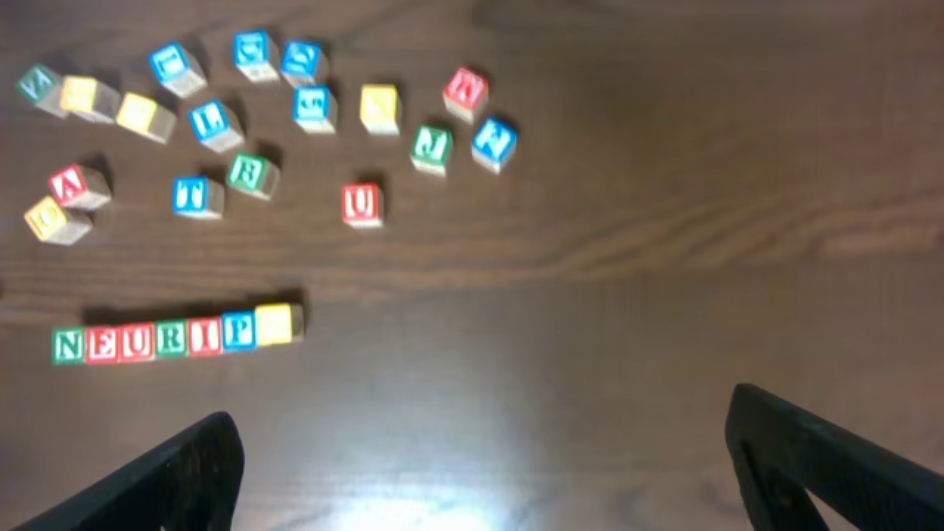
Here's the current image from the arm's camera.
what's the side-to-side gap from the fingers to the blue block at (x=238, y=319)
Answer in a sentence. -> Lining my fingers up with the blue block at (x=238, y=319) takes a sideways move of 19.6 cm to the left.
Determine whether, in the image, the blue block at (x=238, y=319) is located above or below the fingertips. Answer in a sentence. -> In the image, the blue block at (x=238, y=319) is above the fingertips.
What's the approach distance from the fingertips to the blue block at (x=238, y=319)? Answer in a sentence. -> Only counting the approach direction, the blue block at (x=238, y=319) is forward of the fingertip plane by 27.6 cm.
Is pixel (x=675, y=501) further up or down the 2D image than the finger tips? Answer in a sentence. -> Pixel (x=675, y=501) is further down in the 2D image.
